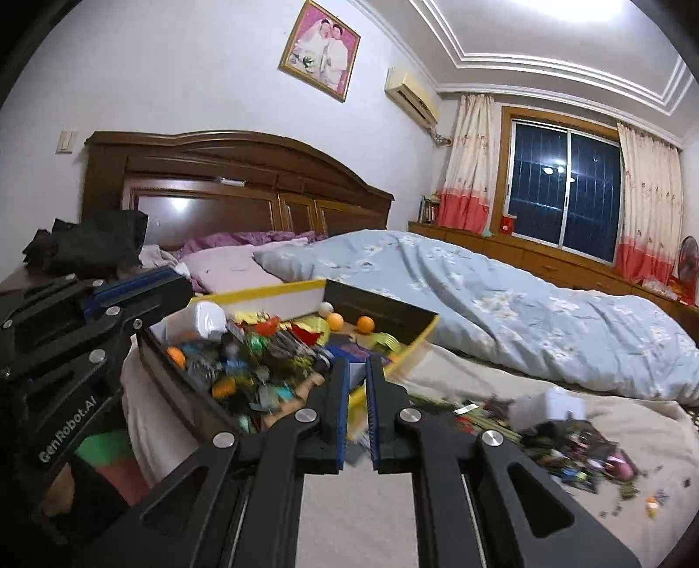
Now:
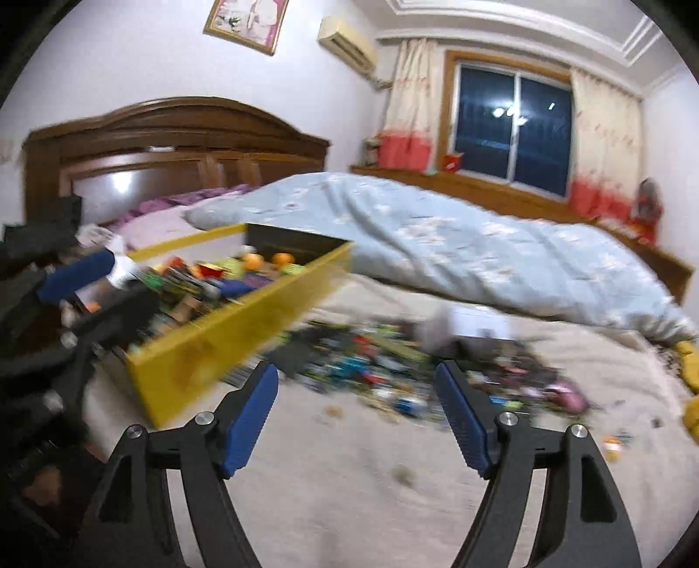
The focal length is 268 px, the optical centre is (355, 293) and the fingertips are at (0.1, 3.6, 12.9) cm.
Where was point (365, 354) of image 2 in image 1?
[471, 433]
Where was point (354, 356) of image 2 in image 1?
[459, 436]
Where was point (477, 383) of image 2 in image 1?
[556, 459]
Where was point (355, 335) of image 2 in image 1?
[458, 415]
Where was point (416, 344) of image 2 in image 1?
[506, 423]
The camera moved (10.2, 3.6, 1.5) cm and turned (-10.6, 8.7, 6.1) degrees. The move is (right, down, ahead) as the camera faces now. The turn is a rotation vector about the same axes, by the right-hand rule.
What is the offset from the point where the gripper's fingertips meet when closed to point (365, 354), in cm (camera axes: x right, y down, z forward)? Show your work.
In image 1: (471, 433)
Lens distortion: too large to triangulate
Depth by eye ~ 31.8 cm
Right of the camera ~ 1.3 cm
Down from the camera ~ 7.4 cm
Offset = (right, down, depth) - fingertips = (1.3, 7.4, 31.8) - (0.1, 3.6, 12.9) = (1.2, 3.8, 18.9) cm
Between the fingers? no
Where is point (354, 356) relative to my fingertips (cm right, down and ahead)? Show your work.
In image 1: (459, 436)
Lens distortion: too large to triangulate
Depth by eye ~ 31.4 cm
Right of the camera ~ -0.2 cm
Down from the camera ~ 7.6 cm
Offset = (right, down, depth) - fingertips = (-0.2, 7.6, 31.4) - (0.1, 3.6, 12.9) = (-0.3, 4.0, 18.5) cm
Between the fingers? no
